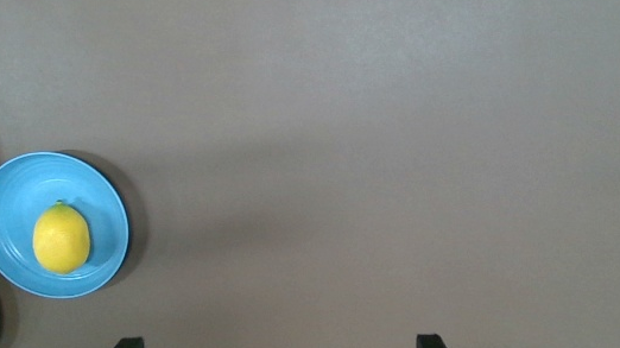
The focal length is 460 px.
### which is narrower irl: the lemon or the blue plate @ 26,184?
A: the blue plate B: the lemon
B: the lemon

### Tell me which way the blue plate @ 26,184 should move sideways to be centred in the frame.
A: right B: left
A: right

